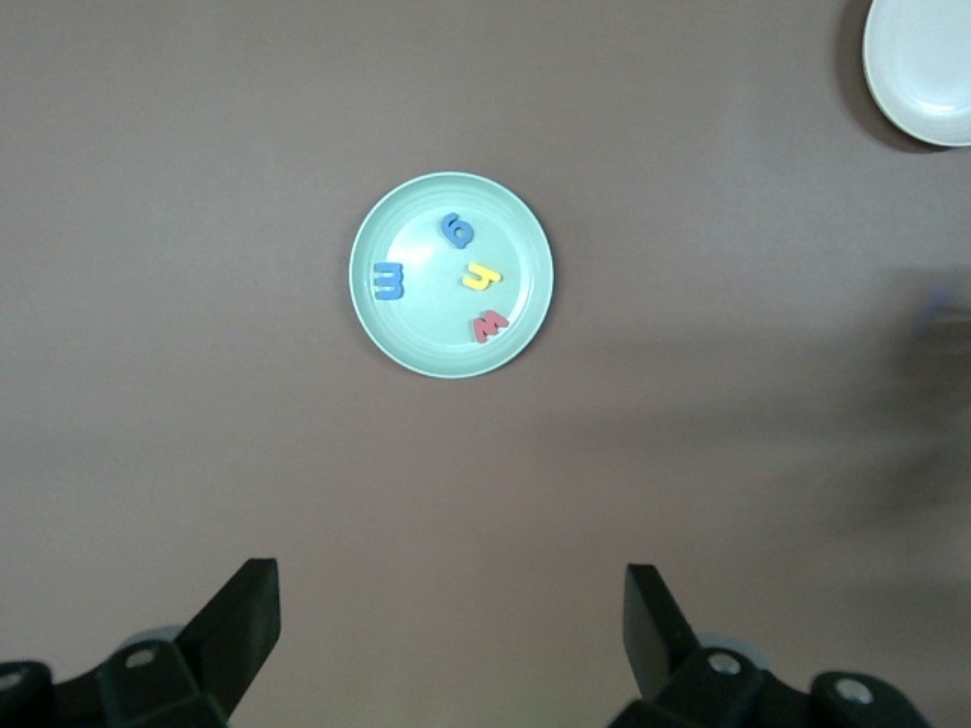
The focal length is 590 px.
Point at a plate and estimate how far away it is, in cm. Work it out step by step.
Location: (449, 266)
Edge pixels: (349, 274), (553, 274)
Size in pixels = 553 - 349 = 204 px
Actual size ≈ 19.9 cm
Distance from the camera = focal length × actual size / size in pixels = 590 × 19.9 / 204 = 57.6 cm
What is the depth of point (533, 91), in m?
0.572
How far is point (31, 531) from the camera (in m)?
0.635
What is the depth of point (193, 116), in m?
0.572
